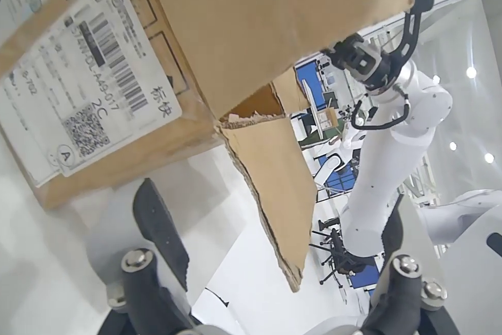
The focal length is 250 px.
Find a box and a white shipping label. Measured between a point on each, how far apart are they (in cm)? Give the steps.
Box: at (227, 30), depth ≈ 10.5 cm
White shipping label: at (93, 86), depth ≈ 13.3 cm
Gap in the image plane ≈ 8.3 cm
Depth gap = 13.3 − 10.5 = 2.8 cm
Straight-line distance = √(gap in the image plane² + depth gap²) = √(8.3² + 2.8²) = 8.8 cm
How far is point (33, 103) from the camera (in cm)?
14.4
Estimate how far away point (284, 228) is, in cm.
18.7
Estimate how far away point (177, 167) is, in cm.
36.0
